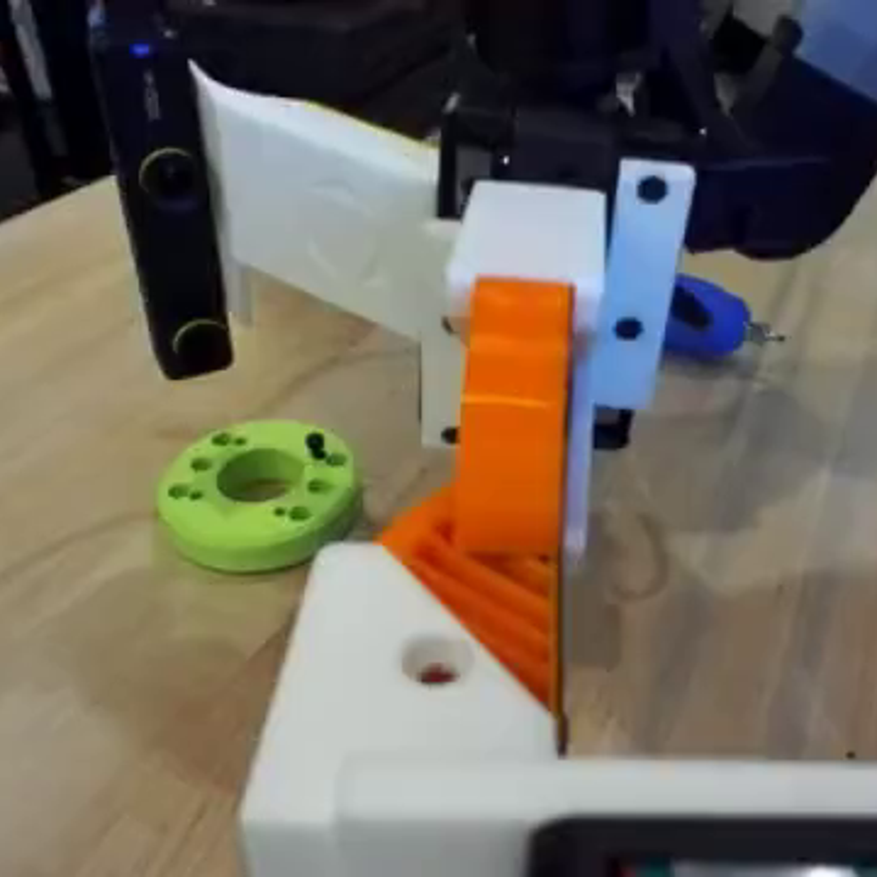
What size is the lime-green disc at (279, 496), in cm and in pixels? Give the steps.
True size ≈ 8.8 cm
Edge pixels: (157, 496), (359, 496)
Apparent size = 359 − 157 = 202 px
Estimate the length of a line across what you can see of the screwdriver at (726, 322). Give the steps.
True size ≈ 3.7 cm
Edge pixels: (720, 355), (732, 293)
Apparent size = √((732 − 720)² + (355 − 293)²) = 63 px
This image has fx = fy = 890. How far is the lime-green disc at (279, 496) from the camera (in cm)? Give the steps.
Depth = focal length × true size ÷ apparent size = 890 × 8.8 ÷ 202 = 38.8 cm
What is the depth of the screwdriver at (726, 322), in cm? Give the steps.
Depth = focal length × true size ÷ apparent size = 890 × 3.7 ÷ 63 = 52.3 cm
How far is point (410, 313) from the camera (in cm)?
26.9
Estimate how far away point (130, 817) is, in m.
0.296
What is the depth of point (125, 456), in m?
0.442
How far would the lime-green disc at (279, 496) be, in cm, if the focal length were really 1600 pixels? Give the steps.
Depth = focal length × true size ÷ apparent size = 1600 × 8.8 ÷ 202 = 69.7 cm
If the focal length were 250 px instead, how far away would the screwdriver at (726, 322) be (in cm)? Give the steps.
Depth = focal length × true size ÷ apparent size = 250 × 3.7 ÷ 63 = 14.7 cm
